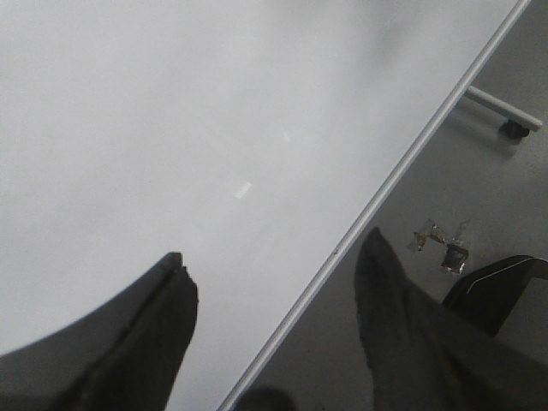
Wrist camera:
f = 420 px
Measured in 3D, the distance from the surface at (318,243) to the surface at (528,130) is 98.6 centimeters.
In camera coordinates, the surface at (21,97) has a depth of 24.8 centimeters.
The surface at (318,243) lies at roughly 42.1 centimeters from the camera.
The surface at (122,277) has a depth from the camera of 31.5 centimeters.
Out of the surface at (126,150) and the surface at (528,130), closest to the camera is the surface at (126,150).
